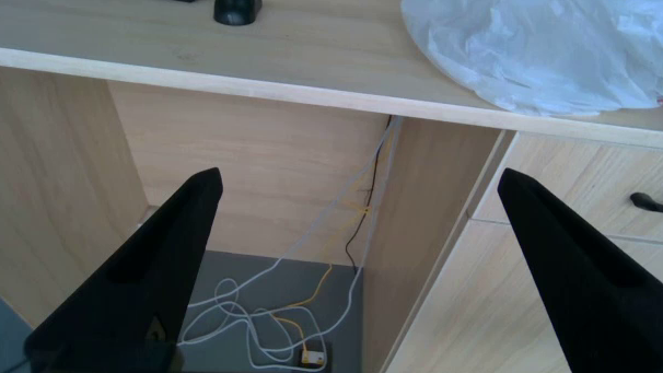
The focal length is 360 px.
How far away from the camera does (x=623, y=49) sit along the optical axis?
332 mm

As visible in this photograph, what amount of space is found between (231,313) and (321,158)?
2.090 feet

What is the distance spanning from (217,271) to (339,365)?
55.7 centimetres

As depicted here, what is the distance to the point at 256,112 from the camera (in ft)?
3.221

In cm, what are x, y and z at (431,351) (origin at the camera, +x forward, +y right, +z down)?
(75.2, 21.2, 34.9)

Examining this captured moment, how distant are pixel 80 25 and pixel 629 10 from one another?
54.1cm

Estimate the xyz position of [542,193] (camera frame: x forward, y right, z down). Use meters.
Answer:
(0.114, 0.067, 0.002)

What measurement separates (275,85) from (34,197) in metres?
0.712

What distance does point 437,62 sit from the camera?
397 millimetres

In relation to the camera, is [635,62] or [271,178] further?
[271,178]

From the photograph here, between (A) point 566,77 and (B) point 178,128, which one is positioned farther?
(B) point 178,128

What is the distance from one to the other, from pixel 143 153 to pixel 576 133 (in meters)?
1.083

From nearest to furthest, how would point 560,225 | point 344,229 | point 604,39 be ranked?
point 560,225 → point 604,39 → point 344,229

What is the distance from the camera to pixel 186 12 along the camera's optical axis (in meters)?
0.447

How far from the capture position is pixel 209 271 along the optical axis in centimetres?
135.3

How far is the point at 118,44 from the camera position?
376 mm

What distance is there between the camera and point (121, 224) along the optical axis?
1081mm

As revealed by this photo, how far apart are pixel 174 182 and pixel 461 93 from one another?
101.4cm

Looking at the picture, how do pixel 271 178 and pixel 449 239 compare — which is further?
pixel 271 178

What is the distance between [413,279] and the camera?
0.694 meters

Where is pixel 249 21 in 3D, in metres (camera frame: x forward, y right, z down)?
(0.442, -0.097, -0.199)

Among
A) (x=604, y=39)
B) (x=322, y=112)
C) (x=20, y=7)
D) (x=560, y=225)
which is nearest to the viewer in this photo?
(x=560, y=225)

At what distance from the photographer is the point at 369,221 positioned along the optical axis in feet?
3.963
